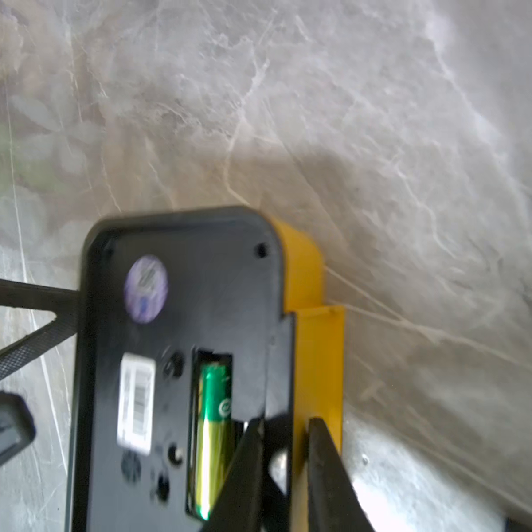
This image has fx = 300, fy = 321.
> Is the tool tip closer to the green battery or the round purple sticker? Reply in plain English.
Closer one's the green battery.
